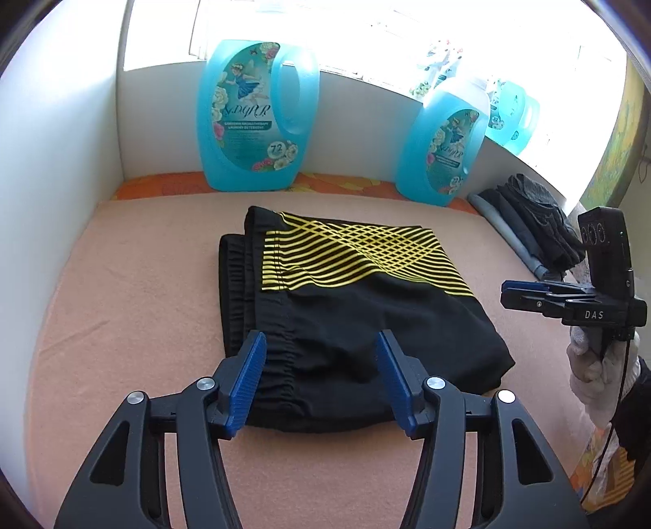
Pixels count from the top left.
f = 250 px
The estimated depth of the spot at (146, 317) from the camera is 168 millimetres.
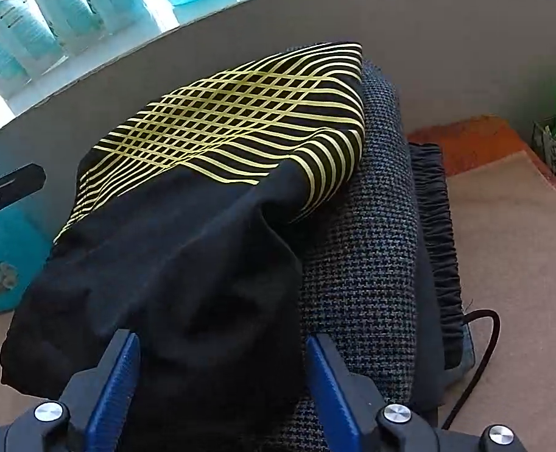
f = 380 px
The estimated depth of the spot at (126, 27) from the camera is 362 millimetres.
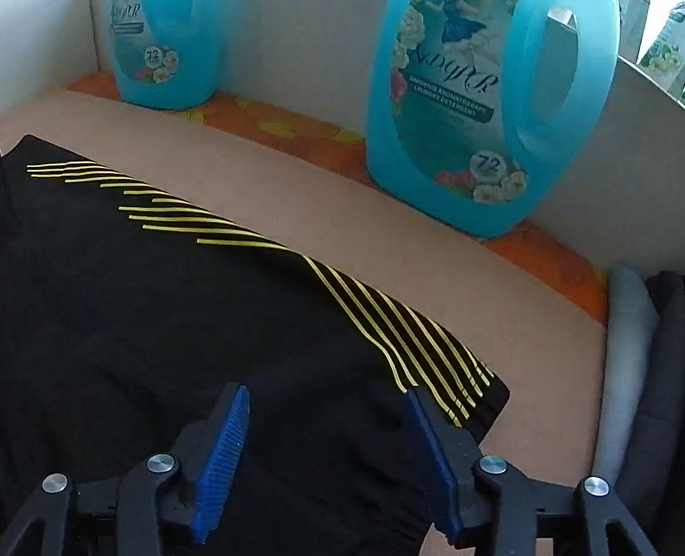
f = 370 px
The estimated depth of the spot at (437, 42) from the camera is 195 millimetres.
